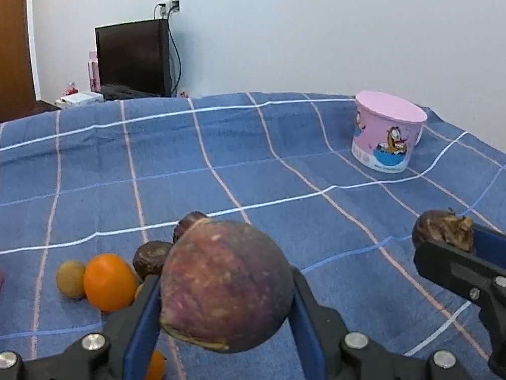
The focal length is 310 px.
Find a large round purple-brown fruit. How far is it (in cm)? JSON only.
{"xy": [229, 263], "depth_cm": 9.3}
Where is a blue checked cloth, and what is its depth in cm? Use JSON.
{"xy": [234, 171], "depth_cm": 34.8}
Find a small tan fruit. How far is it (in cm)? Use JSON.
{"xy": [71, 278], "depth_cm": 18.1}
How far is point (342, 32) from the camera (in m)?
0.95
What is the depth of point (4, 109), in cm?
319.8
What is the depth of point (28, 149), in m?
0.33
